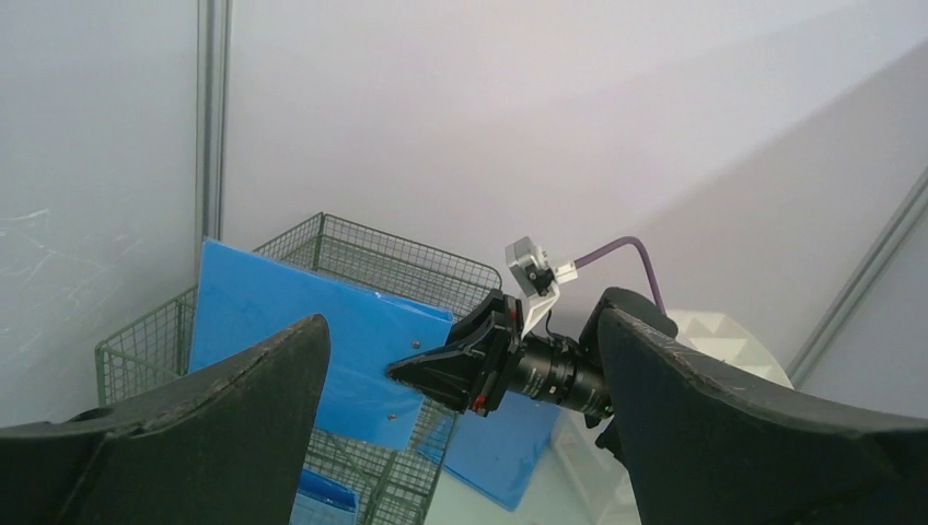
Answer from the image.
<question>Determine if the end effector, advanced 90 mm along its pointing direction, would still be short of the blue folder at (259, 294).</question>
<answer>Yes.</answer>
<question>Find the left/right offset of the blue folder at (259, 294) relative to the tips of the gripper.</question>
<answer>Should be 0.177 m left.</answer>
